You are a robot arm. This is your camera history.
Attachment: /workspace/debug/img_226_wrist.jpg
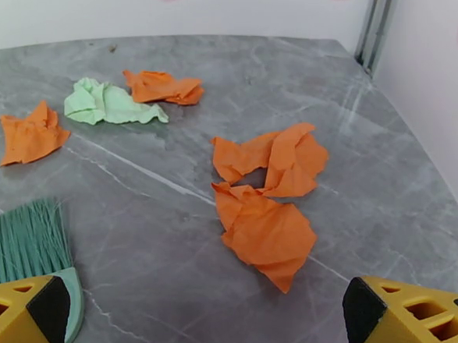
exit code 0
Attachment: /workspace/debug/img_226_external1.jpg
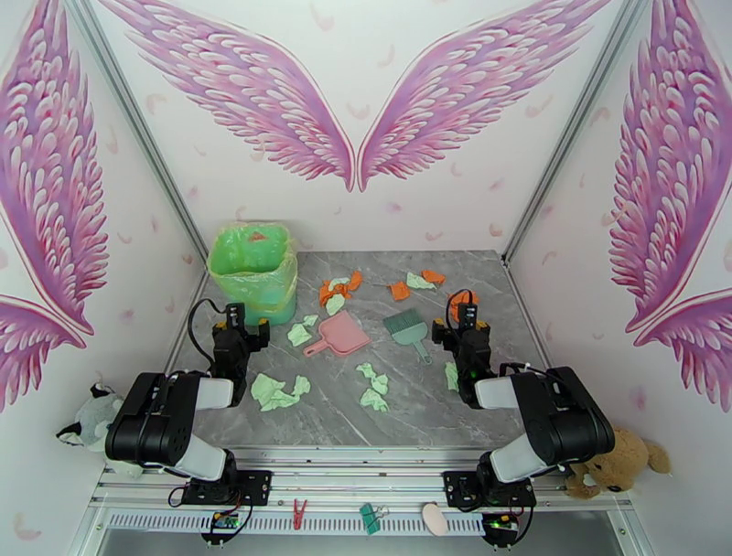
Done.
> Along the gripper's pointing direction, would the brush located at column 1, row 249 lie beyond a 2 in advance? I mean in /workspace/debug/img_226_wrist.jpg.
yes
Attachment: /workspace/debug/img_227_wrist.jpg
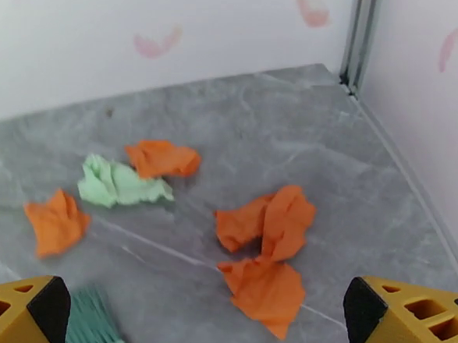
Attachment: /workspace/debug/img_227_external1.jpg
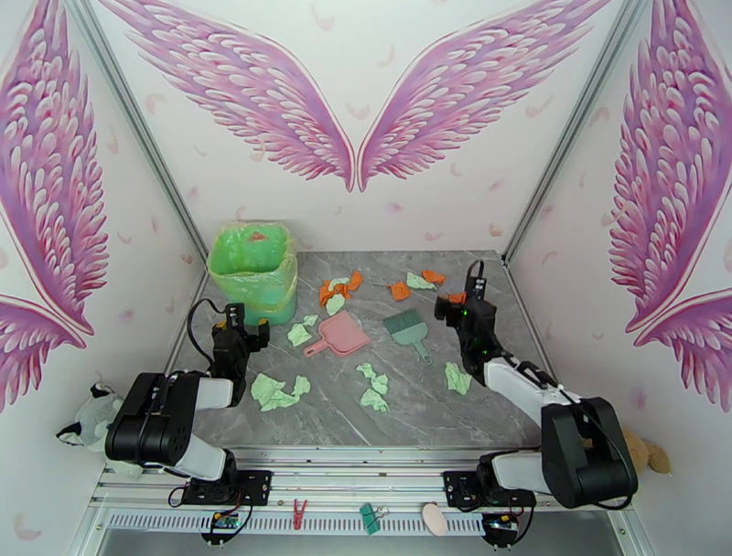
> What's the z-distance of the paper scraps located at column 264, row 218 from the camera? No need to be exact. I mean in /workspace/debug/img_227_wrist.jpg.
12 in
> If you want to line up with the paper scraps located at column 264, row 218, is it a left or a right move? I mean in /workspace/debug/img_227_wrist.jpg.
right
